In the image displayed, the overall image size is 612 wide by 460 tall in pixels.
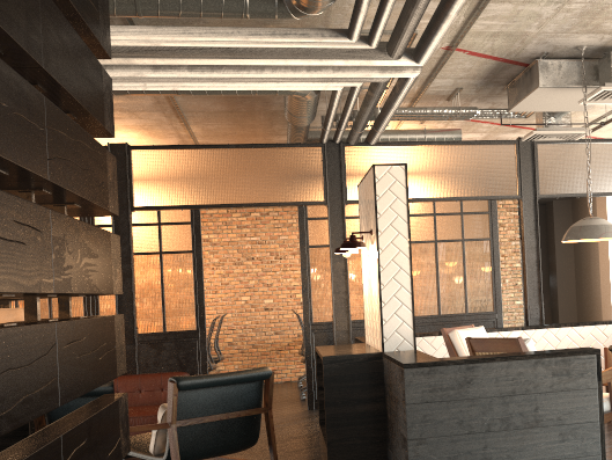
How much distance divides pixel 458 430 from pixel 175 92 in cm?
343

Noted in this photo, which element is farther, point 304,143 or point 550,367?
point 304,143

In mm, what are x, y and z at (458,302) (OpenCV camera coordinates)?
(1705, 815, 10741)

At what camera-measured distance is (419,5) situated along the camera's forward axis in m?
5.02

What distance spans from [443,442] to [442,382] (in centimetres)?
34

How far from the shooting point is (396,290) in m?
6.65

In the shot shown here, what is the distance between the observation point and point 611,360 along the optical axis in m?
8.05

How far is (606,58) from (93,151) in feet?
15.0

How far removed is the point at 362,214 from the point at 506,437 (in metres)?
2.71

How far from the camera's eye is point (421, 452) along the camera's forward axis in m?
5.42

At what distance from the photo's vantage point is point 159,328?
35.0ft

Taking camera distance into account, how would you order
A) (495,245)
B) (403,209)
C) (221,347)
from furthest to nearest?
(221,347) → (495,245) → (403,209)

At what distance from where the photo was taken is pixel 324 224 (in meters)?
10.8

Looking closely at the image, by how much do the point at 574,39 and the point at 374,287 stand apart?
246 cm

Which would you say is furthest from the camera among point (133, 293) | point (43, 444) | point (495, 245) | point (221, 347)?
point (221, 347)

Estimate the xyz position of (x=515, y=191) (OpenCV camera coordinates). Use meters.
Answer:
(2.14, -0.41, 9.78)

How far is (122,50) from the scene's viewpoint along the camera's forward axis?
611 centimetres

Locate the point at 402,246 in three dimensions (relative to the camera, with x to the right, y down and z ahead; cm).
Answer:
(66, 11, 667)

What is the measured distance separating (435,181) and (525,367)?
4.50 m

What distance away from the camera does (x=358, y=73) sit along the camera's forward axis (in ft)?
21.8

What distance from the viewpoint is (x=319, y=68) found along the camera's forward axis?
261 inches

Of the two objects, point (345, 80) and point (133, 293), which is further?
point (133, 293)

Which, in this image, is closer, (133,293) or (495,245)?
(133,293)
